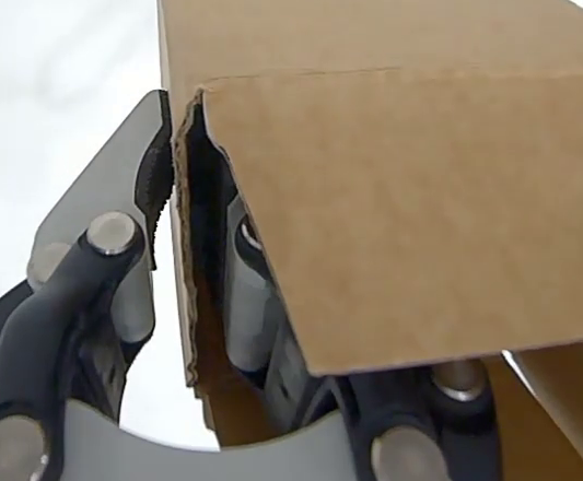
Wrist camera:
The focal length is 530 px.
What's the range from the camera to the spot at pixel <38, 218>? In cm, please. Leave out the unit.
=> 28.8
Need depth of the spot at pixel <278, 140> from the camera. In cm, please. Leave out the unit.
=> 8.2
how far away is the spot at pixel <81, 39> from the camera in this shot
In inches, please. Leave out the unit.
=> 9.0
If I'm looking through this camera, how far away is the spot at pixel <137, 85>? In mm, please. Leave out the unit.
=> 255
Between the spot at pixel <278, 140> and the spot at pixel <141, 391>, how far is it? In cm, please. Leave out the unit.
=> 37.7
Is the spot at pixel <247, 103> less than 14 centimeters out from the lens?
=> Yes
